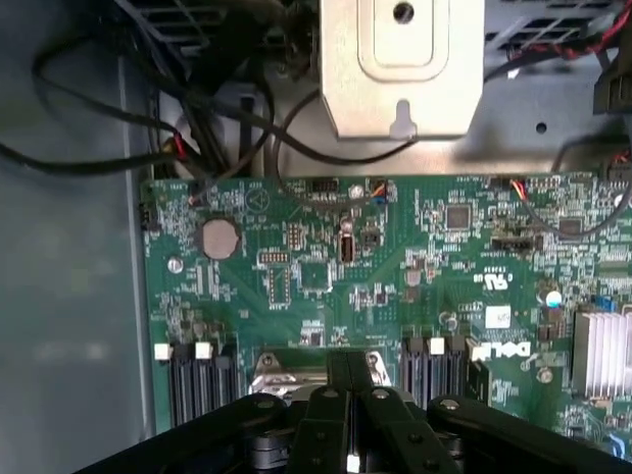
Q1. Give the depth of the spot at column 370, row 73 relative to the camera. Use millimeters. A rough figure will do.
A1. 119 mm.

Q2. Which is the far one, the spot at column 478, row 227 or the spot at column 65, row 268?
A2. The spot at column 478, row 227.

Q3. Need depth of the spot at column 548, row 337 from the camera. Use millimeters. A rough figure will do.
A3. 210 mm.

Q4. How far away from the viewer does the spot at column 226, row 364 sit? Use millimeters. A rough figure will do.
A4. 194 mm.

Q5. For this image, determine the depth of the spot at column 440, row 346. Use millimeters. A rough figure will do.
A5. 193 mm.

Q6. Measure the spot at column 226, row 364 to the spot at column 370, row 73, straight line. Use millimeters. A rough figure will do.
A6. 147 mm.

